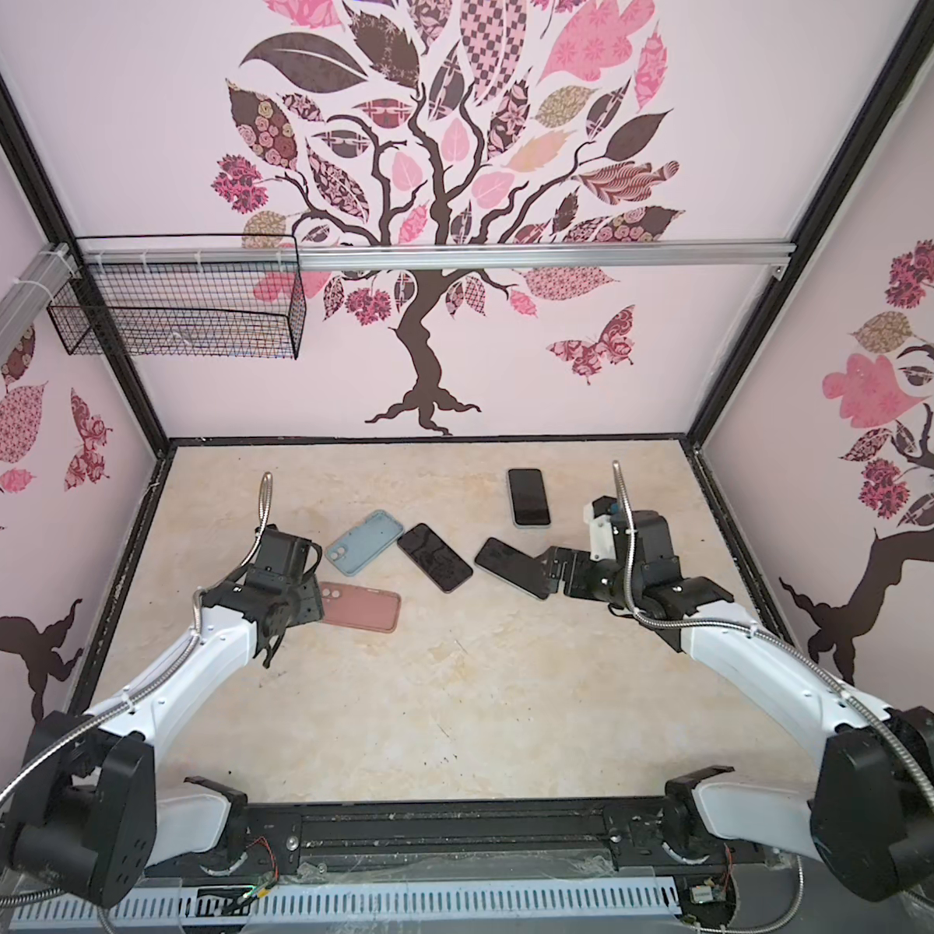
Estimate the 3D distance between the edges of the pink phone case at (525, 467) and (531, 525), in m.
0.137
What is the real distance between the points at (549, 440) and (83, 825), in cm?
104.5
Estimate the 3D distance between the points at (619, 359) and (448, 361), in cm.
35.0
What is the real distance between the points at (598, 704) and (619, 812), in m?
0.152
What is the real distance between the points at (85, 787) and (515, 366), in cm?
99.8
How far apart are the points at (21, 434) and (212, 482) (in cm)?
38.4
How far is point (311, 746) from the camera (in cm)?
84.3
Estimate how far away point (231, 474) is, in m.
1.182
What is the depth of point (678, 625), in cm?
60.2
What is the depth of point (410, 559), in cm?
103.0
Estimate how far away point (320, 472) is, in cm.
118.6
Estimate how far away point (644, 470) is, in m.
1.193
